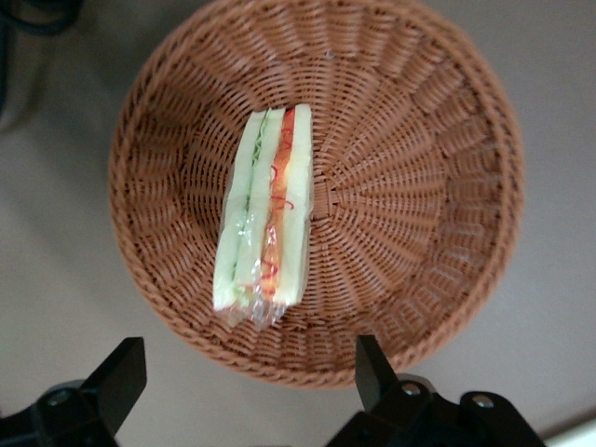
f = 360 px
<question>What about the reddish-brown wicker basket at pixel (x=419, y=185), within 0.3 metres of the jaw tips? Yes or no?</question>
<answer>yes</answer>
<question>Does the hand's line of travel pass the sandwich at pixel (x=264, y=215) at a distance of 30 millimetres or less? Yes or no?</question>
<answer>no</answer>
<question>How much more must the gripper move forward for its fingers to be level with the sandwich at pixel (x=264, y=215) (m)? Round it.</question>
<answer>0.06 metres</answer>
